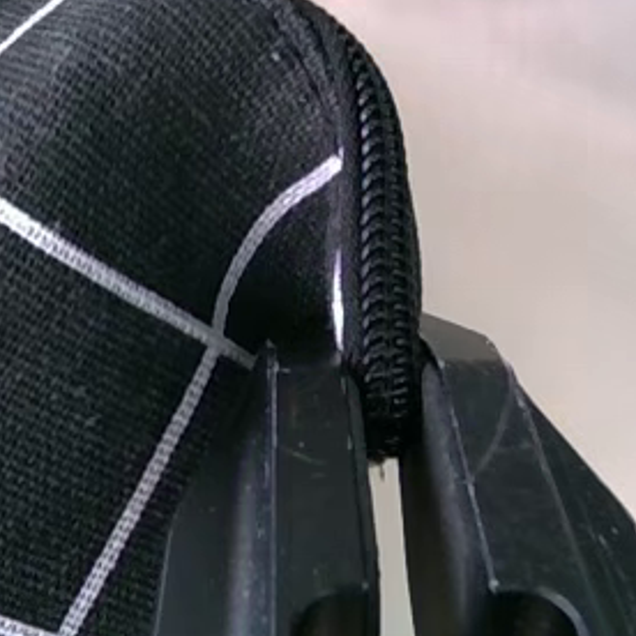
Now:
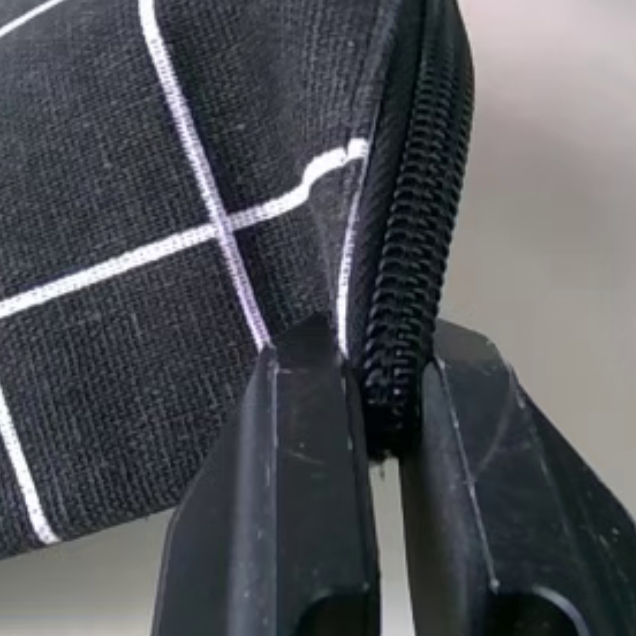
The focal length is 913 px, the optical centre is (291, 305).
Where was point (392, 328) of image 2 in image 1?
on the gripper
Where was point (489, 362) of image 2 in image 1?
on the gripper
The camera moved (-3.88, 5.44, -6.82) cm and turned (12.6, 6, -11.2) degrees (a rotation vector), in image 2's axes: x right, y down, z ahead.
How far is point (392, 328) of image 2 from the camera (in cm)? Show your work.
Same point in image 1: it moves with the camera, so can't triangulate
Estimated depth: about 8.8 cm
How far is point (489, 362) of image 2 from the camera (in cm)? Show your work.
Same point in image 1: it moves with the camera, so can't triangulate
Estimated depth: about 8.3 cm
